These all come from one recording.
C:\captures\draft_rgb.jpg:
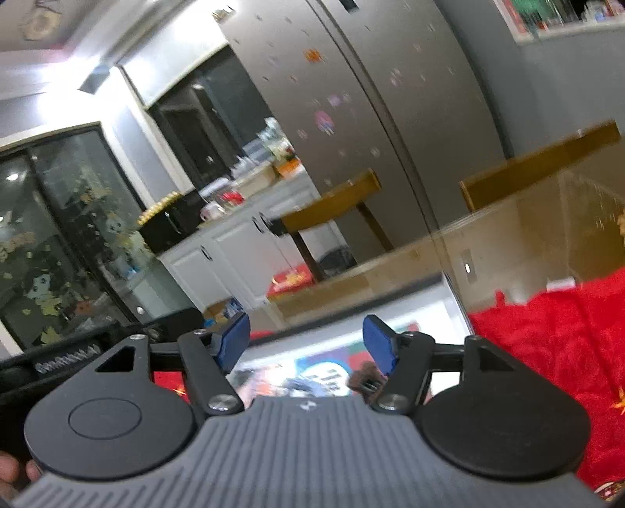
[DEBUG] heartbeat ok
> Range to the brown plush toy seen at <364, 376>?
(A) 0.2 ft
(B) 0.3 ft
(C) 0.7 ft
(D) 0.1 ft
(C) 0.7 ft
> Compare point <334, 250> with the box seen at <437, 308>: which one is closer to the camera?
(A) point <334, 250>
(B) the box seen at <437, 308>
(B) the box seen at <437, 308>
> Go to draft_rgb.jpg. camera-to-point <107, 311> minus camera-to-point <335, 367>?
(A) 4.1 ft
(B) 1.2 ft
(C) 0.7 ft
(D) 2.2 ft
(A) 4.1 ft
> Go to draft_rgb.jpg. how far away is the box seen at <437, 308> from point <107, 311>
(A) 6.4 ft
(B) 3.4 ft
(A) 6.4 ft
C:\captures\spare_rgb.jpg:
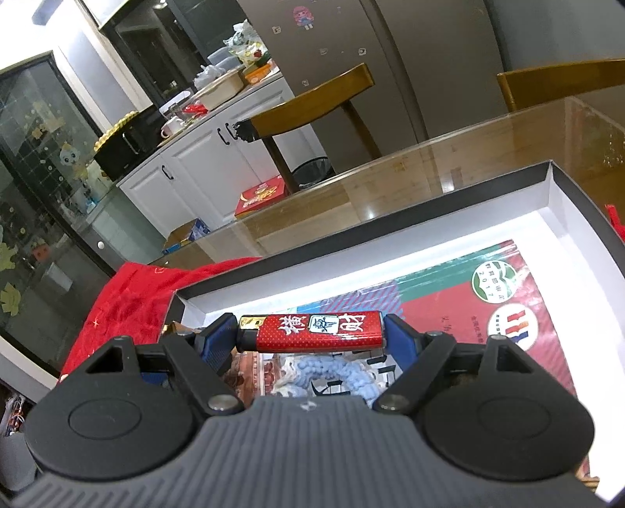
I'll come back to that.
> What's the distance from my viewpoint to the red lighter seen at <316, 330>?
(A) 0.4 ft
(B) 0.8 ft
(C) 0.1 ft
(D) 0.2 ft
(A) 0.4 ft
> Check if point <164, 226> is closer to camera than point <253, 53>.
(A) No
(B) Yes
(A) No
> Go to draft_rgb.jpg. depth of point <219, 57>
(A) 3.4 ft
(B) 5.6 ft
(B) 5.6 ft
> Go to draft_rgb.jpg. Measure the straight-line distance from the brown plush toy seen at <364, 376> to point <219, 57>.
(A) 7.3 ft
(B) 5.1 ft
(A) 7.3 ft
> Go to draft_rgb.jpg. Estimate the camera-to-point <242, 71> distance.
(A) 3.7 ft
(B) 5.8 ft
(B) 5.8 ft
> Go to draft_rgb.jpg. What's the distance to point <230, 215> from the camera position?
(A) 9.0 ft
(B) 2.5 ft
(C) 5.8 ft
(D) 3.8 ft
(C) 5.8 ft
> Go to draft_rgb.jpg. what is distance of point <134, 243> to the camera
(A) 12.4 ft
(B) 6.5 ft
(B) 6.5 ft
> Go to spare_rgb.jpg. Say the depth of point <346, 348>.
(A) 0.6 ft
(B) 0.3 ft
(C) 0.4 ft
(C) 0.4 ft
